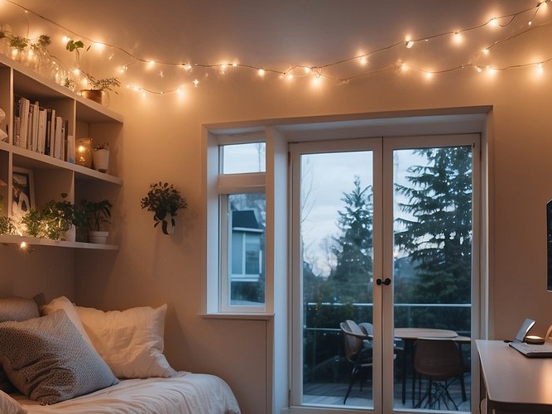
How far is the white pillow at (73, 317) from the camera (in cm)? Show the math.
Edges: (42, 309), (94, 343)
Actual span ≈ 35.3 cm
Span in the image = √((94 − 42)² + (343 − 309)²) = 62 px
Focal length ≈ 670 px
Distance = focal length × actual span / span in the image = 670 × 35.3 / 62 = 381.5 cm
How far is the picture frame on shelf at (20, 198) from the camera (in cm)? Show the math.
Edges: (20, 168), (19, 222)
Actual span ≈ 29.4 cm
Span in the image = √((20 − 19)² + (222 − 168)²) = 54 px
Distance = focal length × actual span / span in the image = 670 × 29.4 / 54 = 364.8 cm
